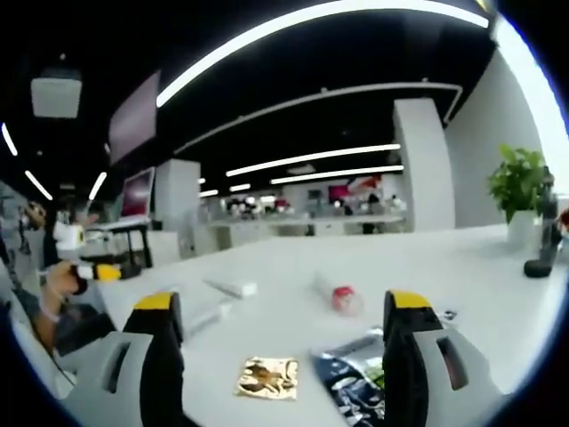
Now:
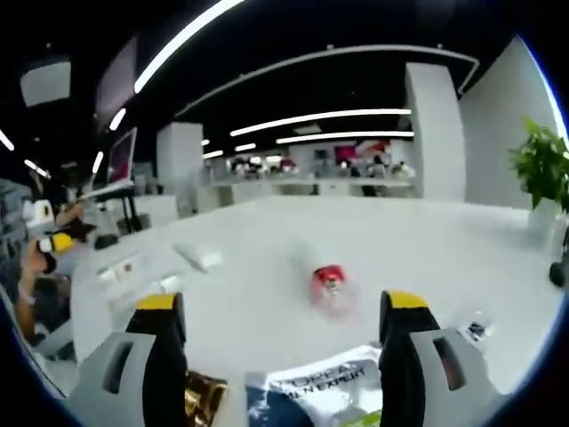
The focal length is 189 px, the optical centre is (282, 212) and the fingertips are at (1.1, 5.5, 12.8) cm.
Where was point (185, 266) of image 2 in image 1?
[225, 295]
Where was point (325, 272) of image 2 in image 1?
[341, 291]
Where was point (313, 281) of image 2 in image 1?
[333, 297]
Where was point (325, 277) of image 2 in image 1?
[341, 294]
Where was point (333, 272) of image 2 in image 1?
[347, 290]
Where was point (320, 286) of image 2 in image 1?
[338, 300]
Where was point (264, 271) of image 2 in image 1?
[293, 297]
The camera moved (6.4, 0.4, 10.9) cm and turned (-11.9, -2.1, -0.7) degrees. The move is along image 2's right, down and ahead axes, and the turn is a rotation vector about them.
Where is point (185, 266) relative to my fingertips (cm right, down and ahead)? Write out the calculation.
Match in image 1: (225, 295)
Lens distortion: too large to triangulate
Estimated depth ≈ 30.7 cm
Right of the camera ≈ -18.0 cm
Down from the camera ≈ 10.0 cm
From the fingertips = (right, down, depth) − fingertips = (-18.0, 10.0, 30.7) − (1.1, 5.5, 12.8) = (-19.1, 4.5, 17.9) cm
If I closed now, would that point be between the fingertips? no
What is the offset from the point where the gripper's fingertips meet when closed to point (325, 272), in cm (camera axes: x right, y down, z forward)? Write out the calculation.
Match in image 1: (341, 291)
Lens distortion: too large to triangulate
Estimated depth ≈ 21.2 cm
Right of the camera ≈ 5.1 cm
Down from the camera ≈ 7.1 cm
From the fingertips = (right, down, depth) − fingertips = (5.1, 7.1, 21.2) − (1.1, 5.5, 12.8) = (4.0, 1.6, 8.4) cm
If I closed now, would that point be between the fingertips? no
